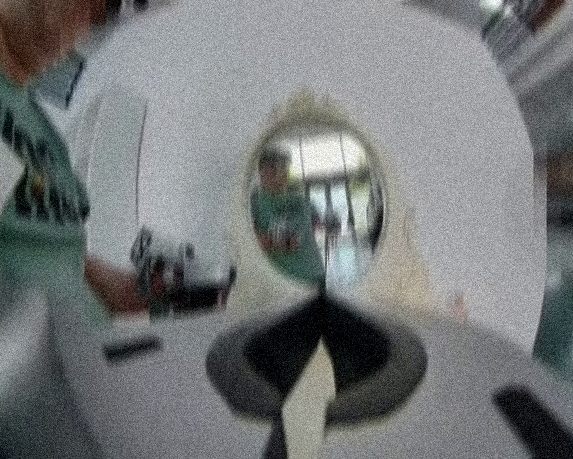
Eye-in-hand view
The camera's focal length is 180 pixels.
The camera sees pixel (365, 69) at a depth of 17.8 inches.
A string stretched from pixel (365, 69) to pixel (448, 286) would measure 32.2 inches.
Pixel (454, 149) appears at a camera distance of 16.0 inches.
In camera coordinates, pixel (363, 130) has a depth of 18.7 inches.
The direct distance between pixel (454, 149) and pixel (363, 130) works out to 13.0 inches.
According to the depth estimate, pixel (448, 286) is 17.6 inches from the camera.
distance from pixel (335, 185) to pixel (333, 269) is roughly 11.1 inches
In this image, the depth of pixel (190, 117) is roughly 25.7 inches.
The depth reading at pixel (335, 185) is 22.5 inches.
